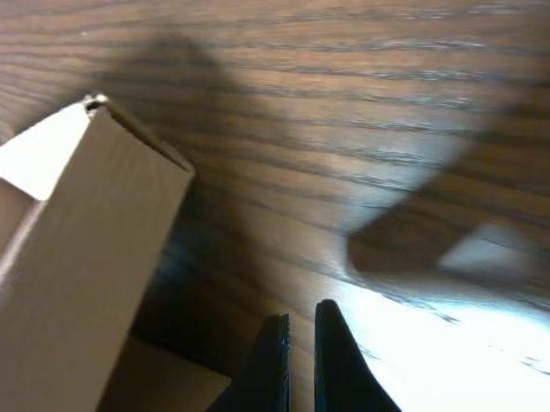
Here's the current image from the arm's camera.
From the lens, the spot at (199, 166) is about 5 inches away.
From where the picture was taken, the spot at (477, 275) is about 3 inches away.
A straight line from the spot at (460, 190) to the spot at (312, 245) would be 2 inches long.
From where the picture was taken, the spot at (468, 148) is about 3 inches away.
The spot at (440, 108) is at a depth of 3 inches.
